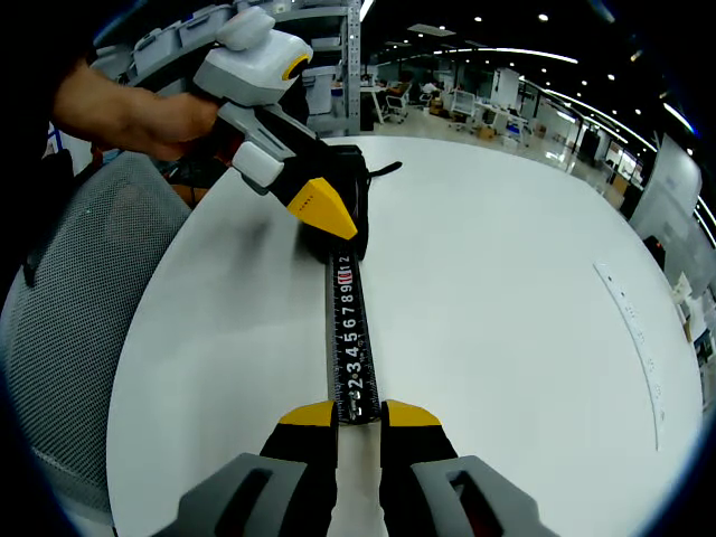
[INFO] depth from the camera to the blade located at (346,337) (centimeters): 13.4
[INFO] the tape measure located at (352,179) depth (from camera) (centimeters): 15.9
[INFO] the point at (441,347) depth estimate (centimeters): 15.3
